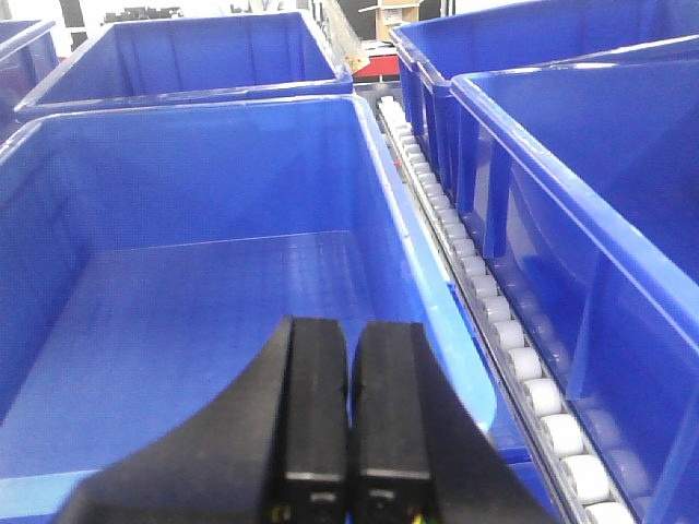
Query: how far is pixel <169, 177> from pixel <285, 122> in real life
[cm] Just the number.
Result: 14
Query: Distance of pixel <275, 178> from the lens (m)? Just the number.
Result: 0.59
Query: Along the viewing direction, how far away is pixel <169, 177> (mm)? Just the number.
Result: 574
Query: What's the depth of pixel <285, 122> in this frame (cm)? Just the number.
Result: 56
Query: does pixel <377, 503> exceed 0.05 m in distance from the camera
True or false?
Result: true
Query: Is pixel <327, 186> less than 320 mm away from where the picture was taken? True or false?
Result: false
